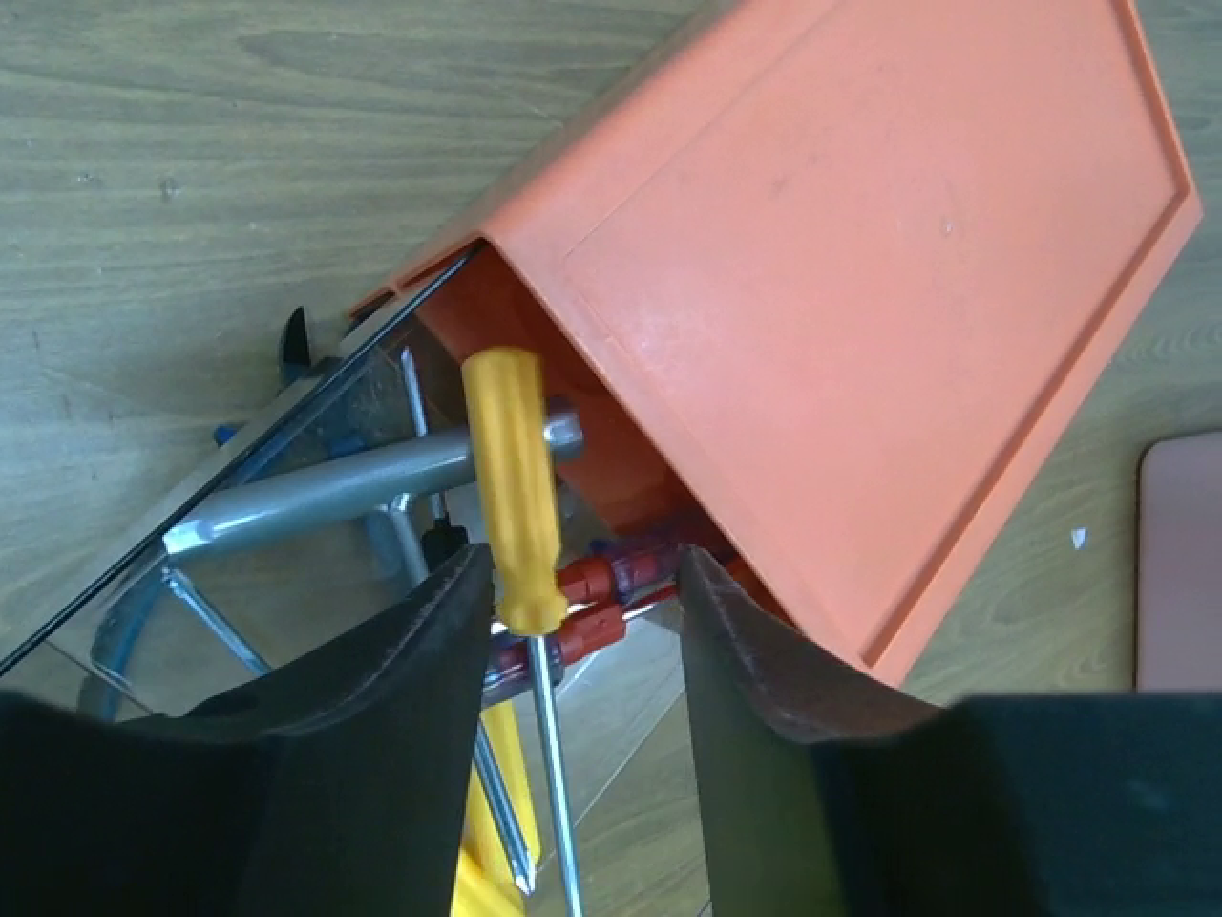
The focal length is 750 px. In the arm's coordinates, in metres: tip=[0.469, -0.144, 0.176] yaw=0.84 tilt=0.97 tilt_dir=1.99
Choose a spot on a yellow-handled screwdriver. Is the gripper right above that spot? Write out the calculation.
Yellow-handled screwdriver: pixel (503, 381)
Spot straight below the gripper: (524, 545)
Offset right in the picture ≈ -0.004 m
Offset up in the picture ≈ 0.038 m
Picture right, in the arm's axes = (cos(yaw), sin(yaw)) = (cos(0.84), sin(0.84)) = (0.667, 0.745)
Picture up, in the arm's axes = (-sin(yaw), cos(yaw)) = (-0.745, 0.667)
Move = offset right · picture right + offset up · picture up = -0.004 · (0.667, 0.745) + 0.038 · (-0.745, 0.667) = (-0.031, 0.022) m
Goal = tip + move = (0.469, -0.144) + (-0.031, 0.022) = (0.438, -0.122) m
Distance to move = √((-0.031)² + 0.022²) = 0.038 m
Lined up (within 0.02 m)? 0.038 ≥ 0.02, so no
